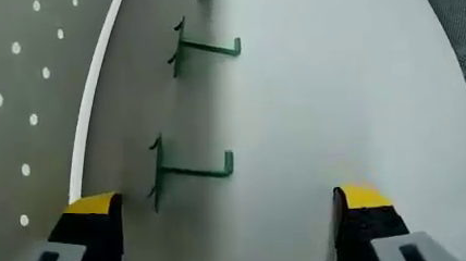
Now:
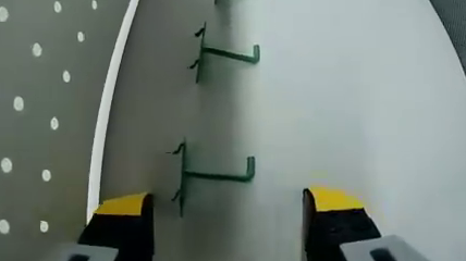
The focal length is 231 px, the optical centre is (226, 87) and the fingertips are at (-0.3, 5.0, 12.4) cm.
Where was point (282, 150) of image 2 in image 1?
[264, 144]
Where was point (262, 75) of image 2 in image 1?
[243, 68]
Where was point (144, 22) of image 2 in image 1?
[127, 19]
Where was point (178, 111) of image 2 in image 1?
[155, 106]
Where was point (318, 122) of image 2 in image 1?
[302, 116]
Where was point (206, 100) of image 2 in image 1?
[183, 95]
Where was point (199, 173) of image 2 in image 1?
[175, 168]
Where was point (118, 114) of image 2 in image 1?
[99, 111]
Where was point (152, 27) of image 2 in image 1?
[135, 23]
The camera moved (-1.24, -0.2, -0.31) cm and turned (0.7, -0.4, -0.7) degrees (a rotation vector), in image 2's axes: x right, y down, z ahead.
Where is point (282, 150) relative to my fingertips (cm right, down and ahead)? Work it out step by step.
Same point in image 1: (264, 144)
Lens distortion: too large to triangulate
Depth ~ 13.3 cm
Right of the camera ~ 3.4 cm
Down from the camera ~ 3.8 cm
From the fingertips = (right, down, depth) - fingertips = (3.4, 3.8, 13.3) - (-0.3, 5.0, 12.4) = (3.7, -1.2, 0.9) cm
Between the fingers? maybe
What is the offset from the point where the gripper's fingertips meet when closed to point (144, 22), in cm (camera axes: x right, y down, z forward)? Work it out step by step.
Same point in image 1: (127, 19)
Lens distortion: too large to triangulate
Depth ~ 17.7 cm
Right of the camera ~ -6.8 cm
Down from the camera ~ -5.4 cm
From the fingertips = (right, down, depth) - fingertips = (-6.8, -5.4, 17.7) - (-0.3, 5.0, 12.4) = (-6.5, -10.4, 5.3) cm
Between the fingers? no
